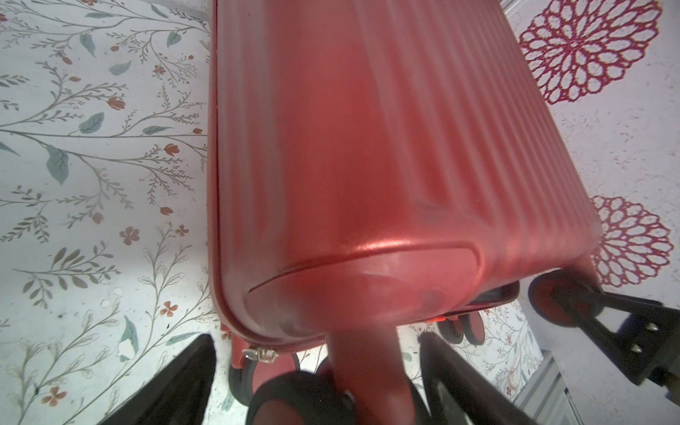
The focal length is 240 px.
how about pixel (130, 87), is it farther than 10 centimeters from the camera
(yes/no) yes
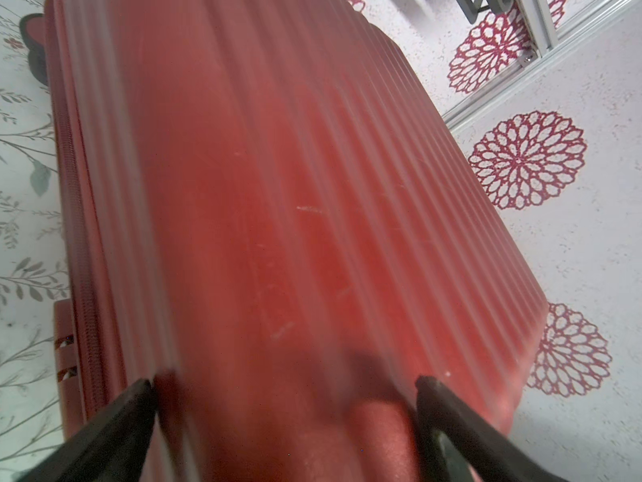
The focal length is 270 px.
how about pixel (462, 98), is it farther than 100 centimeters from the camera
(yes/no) no
